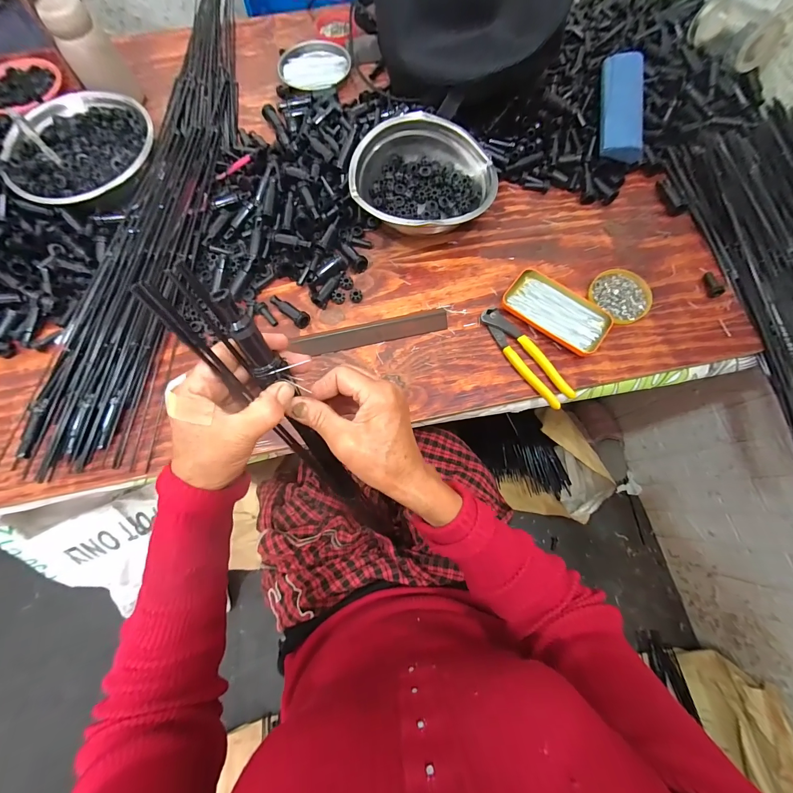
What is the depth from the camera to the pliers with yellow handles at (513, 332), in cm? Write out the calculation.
Edges: (481, 314), (561, 406)
Actual span parallel to the image plane ≈ 16.7 cm
Span in pixels = sqrt((561 - 481)^2 + (406 - 314)^2) = 122 px
Focal length ≈ 350 px
Depth = focal length * actual span / span in pixels = 350 * 16.7 / 122 = 47.9 cm
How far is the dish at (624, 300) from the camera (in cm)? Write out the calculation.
Edges: (599, 273), (645, 316)
Actual span parallel to the image plane ≈ 9.0 cm
Span in pixels = sqrt((645 - 599)^2 + (316 - 273)^2) = 63 px
Depth = focal length * actual span / span in pixels = 350 * 9.0 / 63 = 50.0 cm
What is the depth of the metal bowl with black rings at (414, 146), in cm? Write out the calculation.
Edges: (348, 174), (497, 174)
Actual span parallel to the image plane ≈ 22.6 cm
Span in pixels = 497 - 348 = 149 px
Depth = focal length * actual span / span in pixels = 350 * 22.6 / 149 = 53.1 cm
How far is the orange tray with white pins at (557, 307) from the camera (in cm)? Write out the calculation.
Edges: (510, 286), (602, 341)
Actual span parallel to the image plane ≈ 15.1 cm
Span in pixels = sqrt((602 - 510)^2 + (341 - 286)^2) = 107 px
Depth = focal length * actual span / span in pixels = 350 * 15.1 / 107 = 49.4 cm
